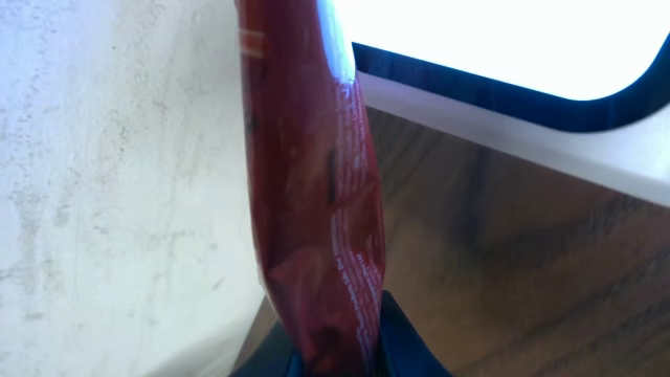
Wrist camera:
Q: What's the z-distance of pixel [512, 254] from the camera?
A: Its depth is about 14.0 centimeters.
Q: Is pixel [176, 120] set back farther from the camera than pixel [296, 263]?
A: yes
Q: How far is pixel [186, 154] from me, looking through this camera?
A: Estimated at 16.6 centimeters.
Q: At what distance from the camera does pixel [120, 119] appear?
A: The depth is 13.8 centimeters.
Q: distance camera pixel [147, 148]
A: Pixel [147, 148] sits about 15.2 centimeters away.
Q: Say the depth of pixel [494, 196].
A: The camera is 14.4 centimeters from pixel [494, 196].
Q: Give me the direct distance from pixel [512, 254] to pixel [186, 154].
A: Around 15.4 centimeters, point to point.
